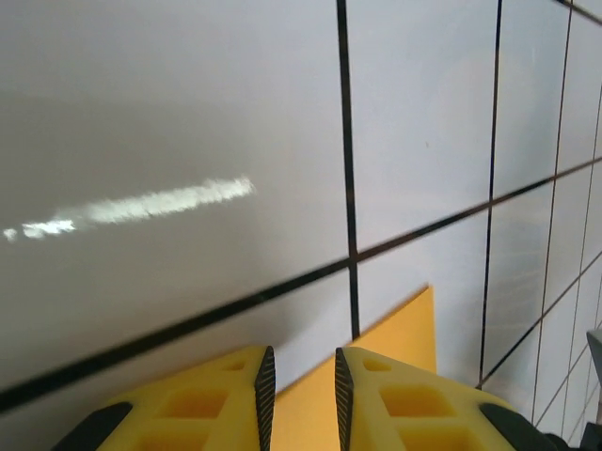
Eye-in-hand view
Estimate depth: the spot at pixel (130, 364).
Approximately 73 millimetres
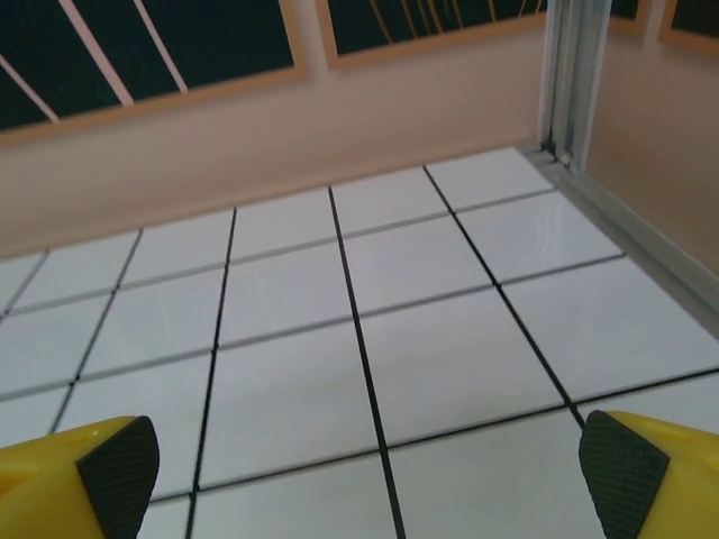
Estimate depth: the spot at pixel (620, 520).
Approximately 81 millimetres
